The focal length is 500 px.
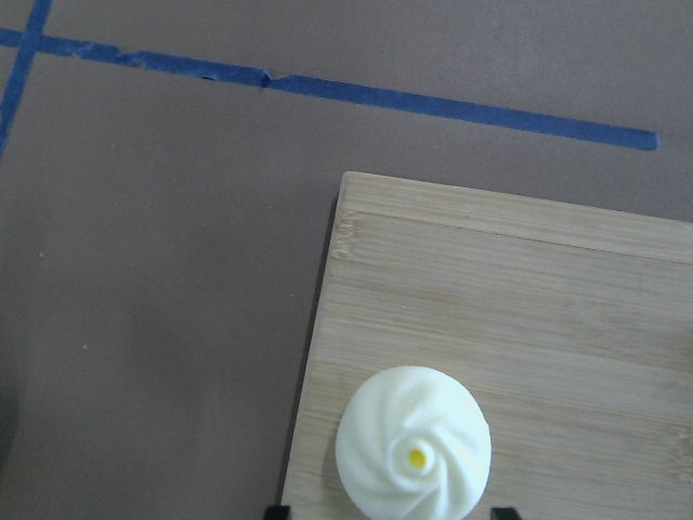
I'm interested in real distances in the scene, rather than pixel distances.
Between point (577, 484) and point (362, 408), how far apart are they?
9.6cm

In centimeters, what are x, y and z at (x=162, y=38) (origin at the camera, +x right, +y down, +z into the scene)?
(-9.6, -11.5, 26.1)

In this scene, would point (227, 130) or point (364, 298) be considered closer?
point (364, 298)

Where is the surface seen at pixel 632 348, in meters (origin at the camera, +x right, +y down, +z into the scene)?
(0.121, 0.038, 0.212)

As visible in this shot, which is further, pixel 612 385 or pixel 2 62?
pixel 2 62

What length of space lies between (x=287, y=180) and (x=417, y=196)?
65mm

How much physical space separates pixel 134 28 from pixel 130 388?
0.602 feet

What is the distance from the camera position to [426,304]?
8.56 inches

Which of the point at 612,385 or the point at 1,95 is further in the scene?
the point at 1,95

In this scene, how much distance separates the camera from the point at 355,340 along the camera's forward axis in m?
0.216

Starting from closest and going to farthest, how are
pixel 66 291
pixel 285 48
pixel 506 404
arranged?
pixel 506 404, pixel 66 291, pixel 285 48

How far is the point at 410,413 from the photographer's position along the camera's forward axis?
0.179 metres

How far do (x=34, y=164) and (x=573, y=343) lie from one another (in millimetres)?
269

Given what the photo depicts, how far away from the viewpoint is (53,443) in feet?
0.738

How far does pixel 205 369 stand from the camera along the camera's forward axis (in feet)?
0.755

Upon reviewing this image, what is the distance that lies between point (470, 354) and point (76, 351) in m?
0.179

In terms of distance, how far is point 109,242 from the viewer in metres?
0.242

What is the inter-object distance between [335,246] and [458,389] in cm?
8.0

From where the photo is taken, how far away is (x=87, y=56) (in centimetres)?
26.0

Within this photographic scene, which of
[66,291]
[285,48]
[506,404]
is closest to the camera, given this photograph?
[506,404]

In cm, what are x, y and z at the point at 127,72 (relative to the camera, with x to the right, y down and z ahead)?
(-11.4, -9.6, 25.8)

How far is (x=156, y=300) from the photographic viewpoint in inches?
9.31

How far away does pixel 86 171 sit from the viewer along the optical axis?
0.248 meters
